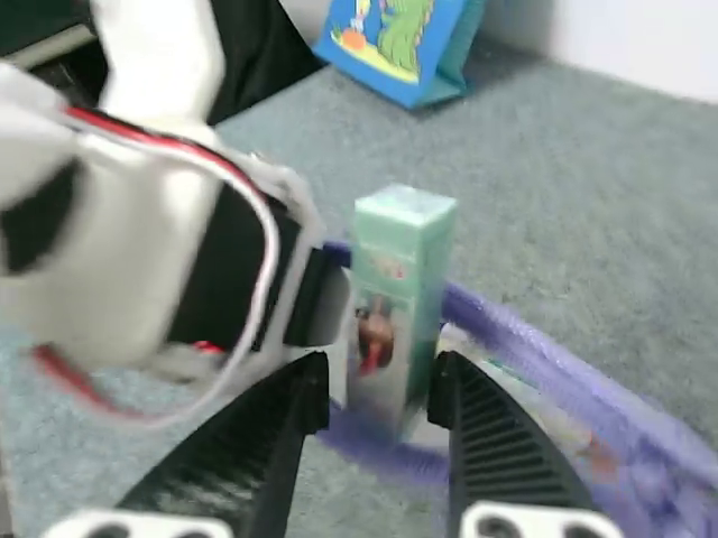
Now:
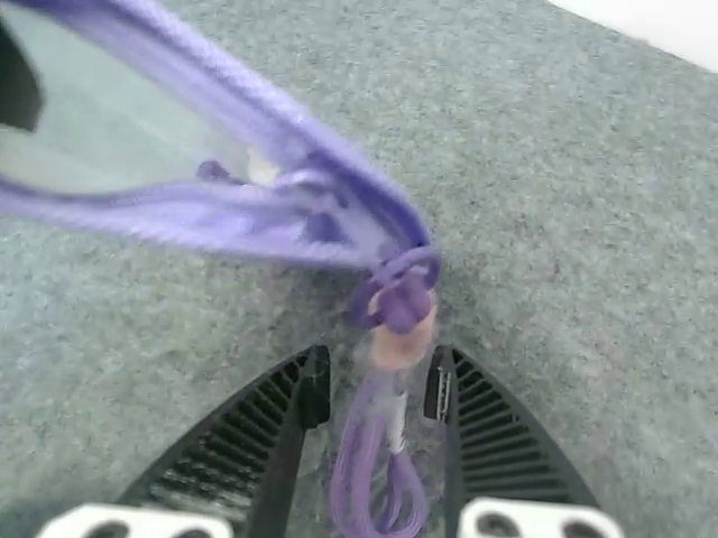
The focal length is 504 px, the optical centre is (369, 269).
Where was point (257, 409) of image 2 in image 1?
on the gripper
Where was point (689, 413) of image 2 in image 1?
out of view
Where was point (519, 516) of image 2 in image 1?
on the gripper
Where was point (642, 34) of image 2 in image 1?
out of view
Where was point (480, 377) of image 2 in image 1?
on the gripper
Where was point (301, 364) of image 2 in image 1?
on the gripper
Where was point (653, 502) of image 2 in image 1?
out of view
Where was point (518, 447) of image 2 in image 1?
on the gripper
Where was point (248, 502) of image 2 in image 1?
on the gripper
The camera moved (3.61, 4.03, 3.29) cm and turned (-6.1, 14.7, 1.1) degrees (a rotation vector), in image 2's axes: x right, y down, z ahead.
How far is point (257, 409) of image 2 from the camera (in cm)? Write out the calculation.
In image 1: it moves with the camera, so can't triangulate
Depth by eye ≈ 10.4 cm
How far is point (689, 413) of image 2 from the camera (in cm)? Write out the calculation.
In image 1: out of view, so can't triangulate
Depth by eye ≈ 22.9 cm
